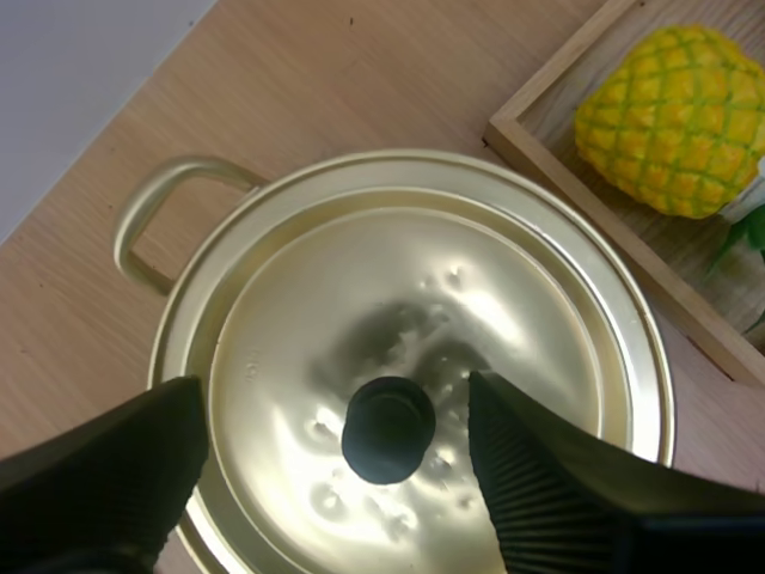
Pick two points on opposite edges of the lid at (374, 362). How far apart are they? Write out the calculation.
True span ≈ 16.5 cm
Opposite edges: (154, 362), (665, 362)
Apparent span = 665 - 154 = 511 px
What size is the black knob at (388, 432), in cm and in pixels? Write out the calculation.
True span ≈ 3.0 cm
Opposite edges: (378, 483), (399, 379)
Apparent span = sqrt((399 - 378)^2 + (483 - 379)^2) = 106 px
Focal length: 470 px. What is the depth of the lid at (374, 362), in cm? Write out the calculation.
Distance from the camera = focal length * true span / apparent span = 470 * 16.5 / 511 = 15.2 cm
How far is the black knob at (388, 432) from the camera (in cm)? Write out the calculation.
Distance from the camera = focal length * true span / apparent span = 470 * 3.0 / 106 = 13.3 cm
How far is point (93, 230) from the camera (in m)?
0.241
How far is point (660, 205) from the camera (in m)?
0.173
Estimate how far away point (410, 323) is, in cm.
15.1
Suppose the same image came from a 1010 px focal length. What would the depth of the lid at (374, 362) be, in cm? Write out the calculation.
Distance from the camera = focal length * true span / apparent span = 1010 * 16.5 / 511 = 32.6 cm
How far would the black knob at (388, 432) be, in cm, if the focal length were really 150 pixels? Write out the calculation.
Distance from the camera = focal length * true span / apparent span = 150 * 3.0 / 106 = 4.2 cm
